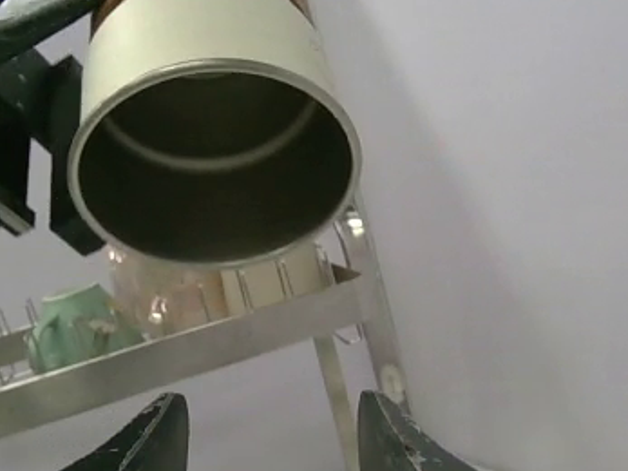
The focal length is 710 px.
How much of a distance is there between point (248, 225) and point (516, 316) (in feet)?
2.088

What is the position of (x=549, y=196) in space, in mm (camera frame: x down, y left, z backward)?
(-37, -233, -719)

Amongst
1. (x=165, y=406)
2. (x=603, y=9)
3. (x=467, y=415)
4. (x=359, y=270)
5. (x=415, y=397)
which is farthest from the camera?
(x=415, y=397)

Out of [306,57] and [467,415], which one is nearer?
[306,57]

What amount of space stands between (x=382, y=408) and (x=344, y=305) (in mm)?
347

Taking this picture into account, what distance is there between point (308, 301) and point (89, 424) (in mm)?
448

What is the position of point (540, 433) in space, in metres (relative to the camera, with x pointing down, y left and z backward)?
(0.231, -0.264, -0.814)

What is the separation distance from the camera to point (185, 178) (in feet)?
0.741

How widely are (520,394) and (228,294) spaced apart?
441 millimetres

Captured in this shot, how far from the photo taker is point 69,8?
0.200 m

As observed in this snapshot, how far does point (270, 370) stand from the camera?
91.5 cm

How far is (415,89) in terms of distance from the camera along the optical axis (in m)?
0.830

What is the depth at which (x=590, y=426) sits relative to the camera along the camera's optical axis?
75.1 cm

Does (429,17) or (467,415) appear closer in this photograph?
(429,17)

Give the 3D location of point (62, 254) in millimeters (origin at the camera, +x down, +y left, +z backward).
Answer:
(22, 282, -786)

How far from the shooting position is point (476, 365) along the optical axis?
87.3 centimetres

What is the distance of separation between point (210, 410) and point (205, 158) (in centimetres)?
69.3

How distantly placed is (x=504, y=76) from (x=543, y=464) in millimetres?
444

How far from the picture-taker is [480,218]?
80.2cm

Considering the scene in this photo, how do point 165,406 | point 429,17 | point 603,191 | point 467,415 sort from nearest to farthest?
point 165,406 < point 603,191 < point 429,17 < point 467,415

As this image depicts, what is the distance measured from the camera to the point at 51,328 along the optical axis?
533 millimetres

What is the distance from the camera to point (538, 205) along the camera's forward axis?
0.732m

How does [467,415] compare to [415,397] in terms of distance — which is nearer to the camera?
[467,415]
